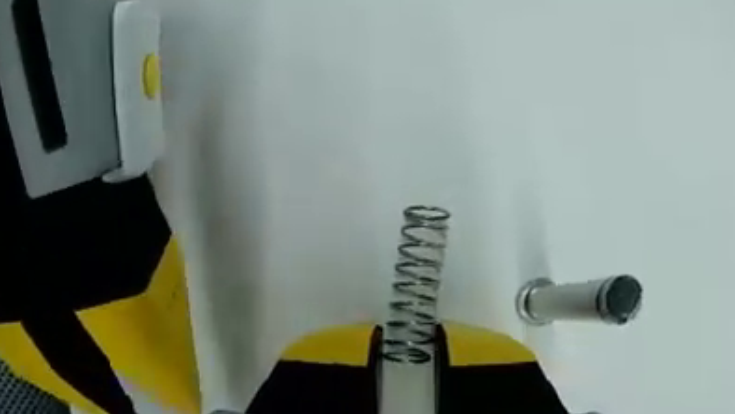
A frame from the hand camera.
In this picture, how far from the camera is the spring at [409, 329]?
12 cm.
